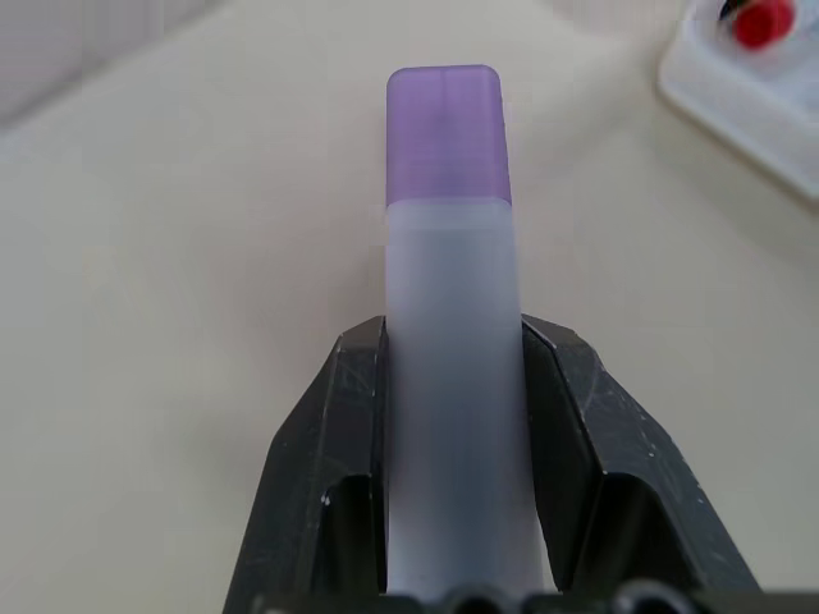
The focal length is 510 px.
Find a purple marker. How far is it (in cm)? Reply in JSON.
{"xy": [462, 498], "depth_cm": 7.7}
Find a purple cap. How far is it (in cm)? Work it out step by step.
Position in the image: (444, 111)
Endpoints: (386, 135), (503, 133)
Size in pixels = √((503 - 386)² + (135 - 133)²) = 117 px
Actual size ≈ 2.2 cm
Depth = focal length × actual size / size in pixels = 510 × 2.2 / 117 = 9.6 cm
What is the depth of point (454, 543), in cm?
7.6
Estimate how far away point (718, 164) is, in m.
0.144
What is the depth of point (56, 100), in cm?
17.6
